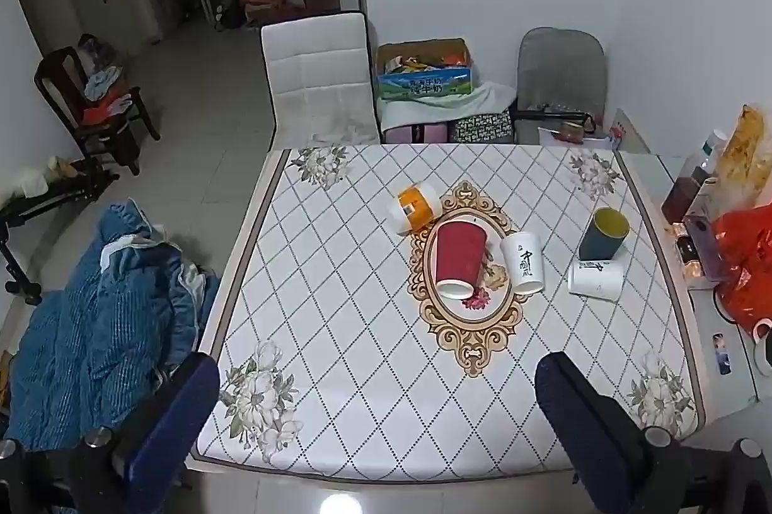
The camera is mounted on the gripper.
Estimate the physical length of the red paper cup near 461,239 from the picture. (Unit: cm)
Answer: 13.2 cm
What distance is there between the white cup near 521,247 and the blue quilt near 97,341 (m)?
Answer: 1.123 m
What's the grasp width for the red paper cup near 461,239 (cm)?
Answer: 7.7 cm
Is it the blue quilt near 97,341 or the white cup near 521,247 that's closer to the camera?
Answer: the white cup
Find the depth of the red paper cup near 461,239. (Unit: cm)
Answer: 63.0 cm
